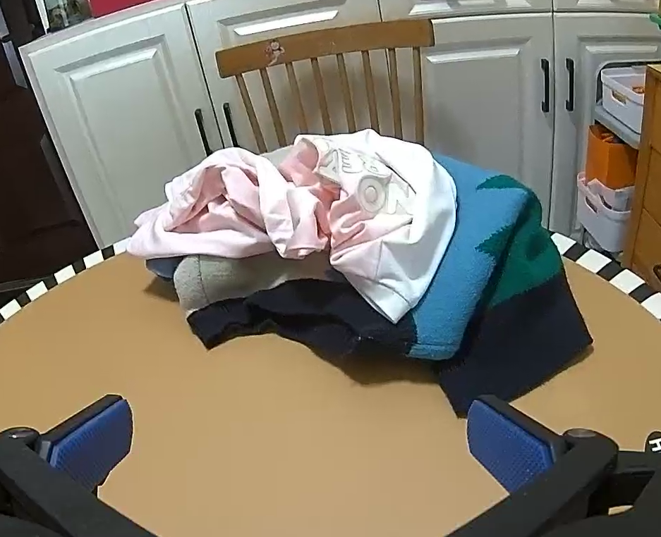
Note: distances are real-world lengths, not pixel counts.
> how far between the spot at pixel (243, 513) and the spot at pixel (418, 213)
approx. 25.8 centimetres
> What distance separates the spot at pixel (418, 213) from the camera?
approx. 41.0 centimetres
> What's the camera's distance to the spot at pixel (243, 513)?
approx. 32.8 centimetres
